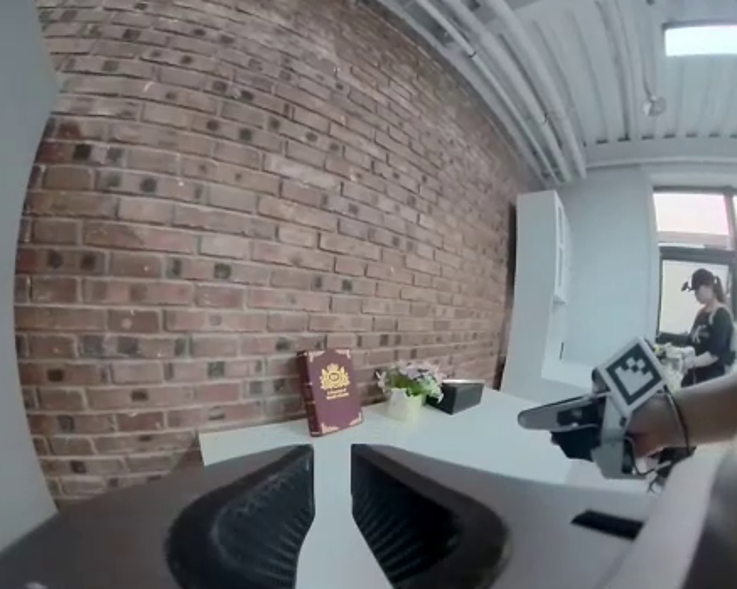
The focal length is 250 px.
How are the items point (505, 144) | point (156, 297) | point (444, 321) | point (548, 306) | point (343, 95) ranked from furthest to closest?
point (505, 144) > point (548, 306) > point (444, 321) > point (343, 95) > point (156, 297)

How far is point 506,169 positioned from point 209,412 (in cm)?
216.3

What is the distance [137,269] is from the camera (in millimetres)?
397

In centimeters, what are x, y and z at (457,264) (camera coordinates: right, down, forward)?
(42.4, -14.5, 119.8)

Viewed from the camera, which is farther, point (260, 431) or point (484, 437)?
point (484, 437)

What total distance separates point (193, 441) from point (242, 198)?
612mm

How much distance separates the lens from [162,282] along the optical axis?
1.425 feet

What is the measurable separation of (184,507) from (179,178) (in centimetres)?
63.1

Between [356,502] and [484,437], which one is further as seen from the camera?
[484,437]

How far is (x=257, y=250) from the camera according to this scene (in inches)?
22.75

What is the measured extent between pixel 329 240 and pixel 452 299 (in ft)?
2.309

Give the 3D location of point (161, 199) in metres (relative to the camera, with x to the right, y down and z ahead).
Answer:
(-0.435, -0.215, 0.424)

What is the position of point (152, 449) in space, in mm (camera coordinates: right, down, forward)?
(-494, 361, 398)

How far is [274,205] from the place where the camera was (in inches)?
23.74

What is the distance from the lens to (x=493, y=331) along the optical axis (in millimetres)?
1535

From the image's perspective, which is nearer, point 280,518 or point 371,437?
point 280,518

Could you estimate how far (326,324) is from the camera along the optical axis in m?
0.722

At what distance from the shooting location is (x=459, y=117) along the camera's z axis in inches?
48.58

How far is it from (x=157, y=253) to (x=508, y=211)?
76.11 inches

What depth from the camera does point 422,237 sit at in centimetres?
100.6

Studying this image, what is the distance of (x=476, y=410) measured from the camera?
2.833 ft

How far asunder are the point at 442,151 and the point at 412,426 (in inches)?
45.12

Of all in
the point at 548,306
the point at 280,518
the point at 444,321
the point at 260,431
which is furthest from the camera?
the point at 548,306
